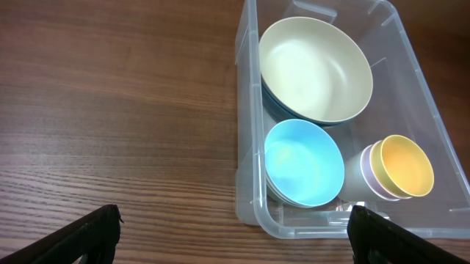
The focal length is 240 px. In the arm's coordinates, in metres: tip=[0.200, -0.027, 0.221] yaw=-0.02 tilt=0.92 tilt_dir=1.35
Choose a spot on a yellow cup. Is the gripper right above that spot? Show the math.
Yellow cup: pixel (402, 167)
Where the gripper would land: (185, 234)
Gap right in the image: about 0.254 m
Gap up in the image: about 0.080 m
Image right, in the arm's axes = (cos(yaw), sin(yaw)) = (cos(-0.02), sin(-0.02)) = (1.000, -0.020)
Image up, in the arm's axes = (-sin(yaw), cos(yaw)) = (0.020, 1.000)
Move = gap right * image right + gap up * image up = 0.254 * (1.000, -0.020) + 0.080 * (0.020, 1.000) = (0.256, 0.075) m
Target = tip + move = (0.200, -0.027) + (0.256, 0.075) = (0.456, 0.048) m
Length of the move = sqrt(0.256^2 + 0.075^2) = 0.267 m
Lined up (within 0.02 m)? 0.267 >= 0.02, so no
